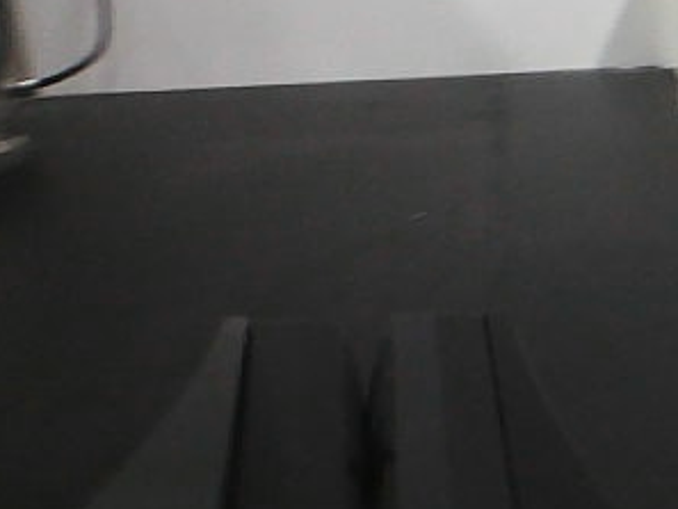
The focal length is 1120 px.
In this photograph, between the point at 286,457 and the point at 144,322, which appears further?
the point at 144,322

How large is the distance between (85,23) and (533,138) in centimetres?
45.3

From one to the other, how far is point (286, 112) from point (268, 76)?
0.334 feet

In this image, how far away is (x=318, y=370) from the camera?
0.357 feet

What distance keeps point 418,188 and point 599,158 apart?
0.422 ft

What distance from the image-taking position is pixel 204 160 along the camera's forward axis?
0.850m

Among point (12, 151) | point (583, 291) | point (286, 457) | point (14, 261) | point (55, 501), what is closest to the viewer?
point (286, 457)

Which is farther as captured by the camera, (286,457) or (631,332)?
(631,332)

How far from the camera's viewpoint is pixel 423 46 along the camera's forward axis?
39.31 inches

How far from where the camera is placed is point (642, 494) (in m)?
0.439

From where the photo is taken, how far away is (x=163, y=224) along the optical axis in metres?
0.740

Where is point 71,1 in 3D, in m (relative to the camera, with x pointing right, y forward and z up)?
(-0.248, 1.028, 0.234)

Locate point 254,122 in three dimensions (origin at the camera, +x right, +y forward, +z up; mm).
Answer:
(-70, 930, 110)

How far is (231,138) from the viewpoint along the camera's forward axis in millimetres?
897

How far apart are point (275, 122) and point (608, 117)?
0.270 meters

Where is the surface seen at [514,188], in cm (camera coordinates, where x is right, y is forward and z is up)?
(11.6, 73.7, 4.3)

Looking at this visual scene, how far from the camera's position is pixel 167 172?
836mm

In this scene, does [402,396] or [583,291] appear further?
[583,291]

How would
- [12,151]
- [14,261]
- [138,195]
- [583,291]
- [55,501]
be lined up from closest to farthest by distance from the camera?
[55,501] < [583,291] < [14,261] < [138,195] < [12,151]

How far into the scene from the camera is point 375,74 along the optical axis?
3.332 feet

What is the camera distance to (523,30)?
3.213ft

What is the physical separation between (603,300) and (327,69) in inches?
19.67

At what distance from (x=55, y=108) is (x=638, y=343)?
2.148 ft
